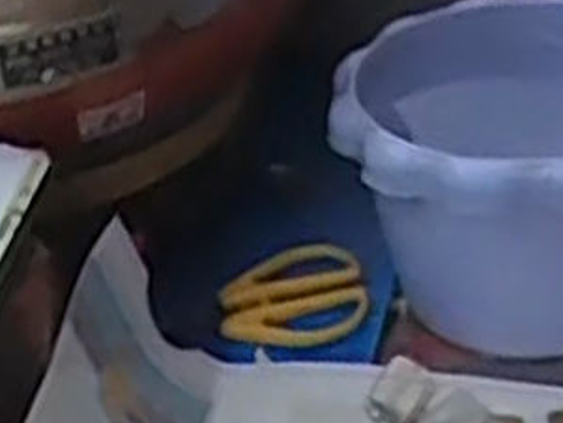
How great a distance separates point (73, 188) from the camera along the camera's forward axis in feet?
1.872

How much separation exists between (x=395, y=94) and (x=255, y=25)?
0.100 metres

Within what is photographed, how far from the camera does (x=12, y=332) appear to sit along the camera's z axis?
19.05 inches

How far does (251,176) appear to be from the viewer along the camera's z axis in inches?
28.61

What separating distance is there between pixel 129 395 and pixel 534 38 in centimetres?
24.6

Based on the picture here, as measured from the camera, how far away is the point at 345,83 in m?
0.598

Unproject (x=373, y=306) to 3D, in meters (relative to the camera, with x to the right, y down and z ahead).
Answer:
(0.041, 0.043, 0.658)

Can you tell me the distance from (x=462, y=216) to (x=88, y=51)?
154 millimetres

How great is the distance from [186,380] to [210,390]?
0.039ft

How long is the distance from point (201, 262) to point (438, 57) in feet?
0.478

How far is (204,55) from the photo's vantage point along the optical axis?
1.921ft

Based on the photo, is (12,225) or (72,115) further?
(72,115)

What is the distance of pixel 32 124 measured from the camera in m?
0.545

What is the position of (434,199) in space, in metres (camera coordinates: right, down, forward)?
(0.058, -0.005, 0.552)

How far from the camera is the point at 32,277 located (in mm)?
514

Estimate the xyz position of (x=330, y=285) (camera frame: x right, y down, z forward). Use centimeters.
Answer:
(2.1, 3.3, 64.2)

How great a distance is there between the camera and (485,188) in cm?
53.6

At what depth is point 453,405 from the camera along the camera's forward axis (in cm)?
59.5

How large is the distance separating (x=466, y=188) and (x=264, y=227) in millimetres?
204
